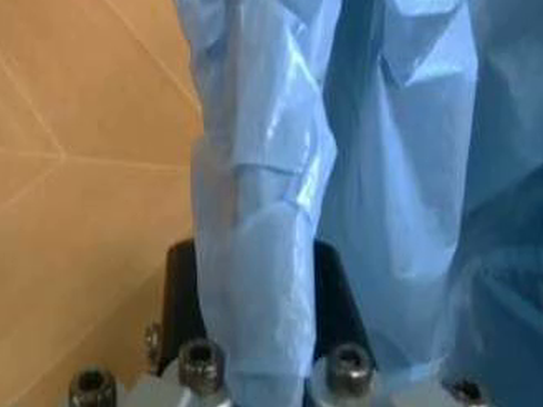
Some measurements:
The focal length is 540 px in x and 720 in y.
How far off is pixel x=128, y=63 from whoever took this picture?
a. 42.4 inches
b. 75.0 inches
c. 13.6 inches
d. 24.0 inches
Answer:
d.
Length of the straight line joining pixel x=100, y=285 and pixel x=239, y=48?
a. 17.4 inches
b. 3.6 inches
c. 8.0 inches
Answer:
a.
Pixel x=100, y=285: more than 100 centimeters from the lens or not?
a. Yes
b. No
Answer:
b.
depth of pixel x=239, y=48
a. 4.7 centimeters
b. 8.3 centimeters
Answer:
b.
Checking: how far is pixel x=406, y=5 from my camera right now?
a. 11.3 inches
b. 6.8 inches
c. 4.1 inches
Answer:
c.
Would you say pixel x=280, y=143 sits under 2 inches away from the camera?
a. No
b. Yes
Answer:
a.
